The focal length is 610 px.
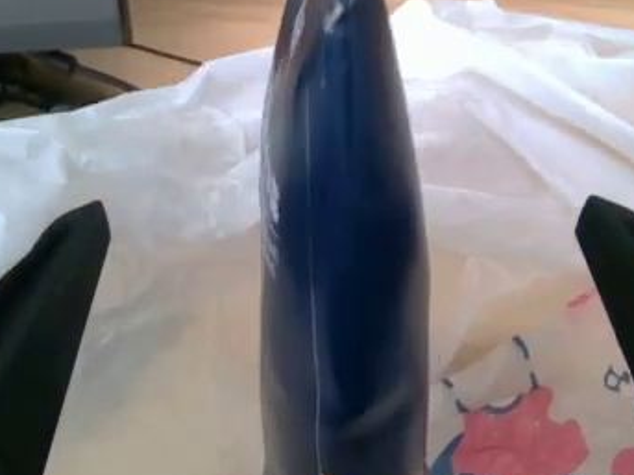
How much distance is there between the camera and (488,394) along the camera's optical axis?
0.725 ft

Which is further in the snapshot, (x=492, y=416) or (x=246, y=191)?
(x=492, y=416)

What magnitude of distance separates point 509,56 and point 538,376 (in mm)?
114

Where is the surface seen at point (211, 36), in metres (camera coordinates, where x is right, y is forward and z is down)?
(-0.073, 0.412, -0.139)

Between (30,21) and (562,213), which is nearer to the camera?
(562,213)

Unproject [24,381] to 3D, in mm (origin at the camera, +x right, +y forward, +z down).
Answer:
(-41, 81, 20)

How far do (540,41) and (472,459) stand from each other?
143 mm

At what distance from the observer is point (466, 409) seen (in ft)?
0.723

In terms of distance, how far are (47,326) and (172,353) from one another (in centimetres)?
10.8

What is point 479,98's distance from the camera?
19.1cm

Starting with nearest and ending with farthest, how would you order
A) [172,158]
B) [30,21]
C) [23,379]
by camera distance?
[23,379]
[172,158]
[30,21]

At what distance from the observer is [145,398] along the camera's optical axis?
0.185 m

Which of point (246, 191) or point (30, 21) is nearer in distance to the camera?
point (246, 191)

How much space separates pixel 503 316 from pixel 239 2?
27.1 centimetres

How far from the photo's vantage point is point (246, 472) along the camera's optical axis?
0.660ft

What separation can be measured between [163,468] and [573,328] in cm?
15.2

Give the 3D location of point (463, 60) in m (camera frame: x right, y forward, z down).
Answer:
(0.046, 0.192, -0.056)

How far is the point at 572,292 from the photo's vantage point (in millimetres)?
219

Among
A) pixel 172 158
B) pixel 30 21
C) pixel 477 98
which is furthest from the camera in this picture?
pixel 30 21

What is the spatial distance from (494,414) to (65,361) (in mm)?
167

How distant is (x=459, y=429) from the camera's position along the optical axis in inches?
8.57

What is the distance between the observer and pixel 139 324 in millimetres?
183

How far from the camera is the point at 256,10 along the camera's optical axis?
1.285 feet
